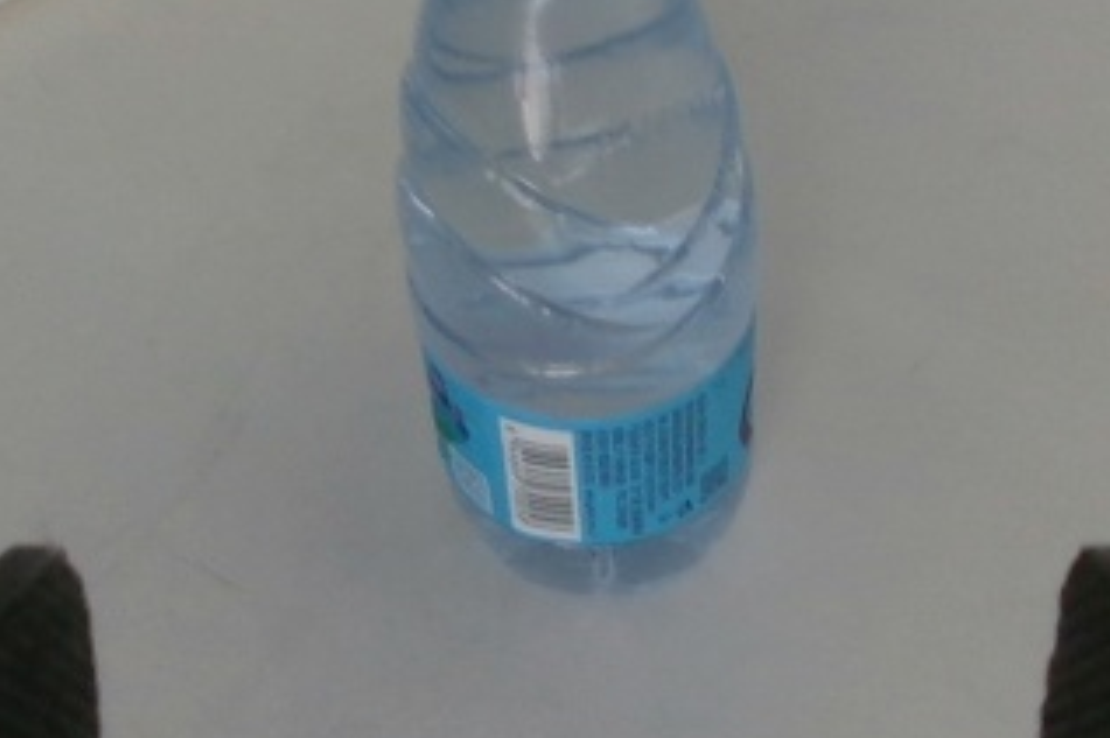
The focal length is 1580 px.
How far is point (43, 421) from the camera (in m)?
0.371
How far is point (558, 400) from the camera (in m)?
0.269
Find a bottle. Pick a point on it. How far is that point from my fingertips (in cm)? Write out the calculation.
Where the fingertips would meet: at (582, 651), depth ≈ 11.9 cm
Bottle: at (576, 173), depth ≈ 24.8 cm
Forward = object depth − fingertip depth = 24.8 − 11.9 = 12.9 cm
Right of the fingertips ≈ 0.6 cm
Down from the fingertips ≈ -4.0 cm
Straight-line distance = √(forward² + right² + down²) = √(12.9² + 0.6² + (-4.0)²) = 13.5 cm
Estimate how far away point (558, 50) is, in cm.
24.2
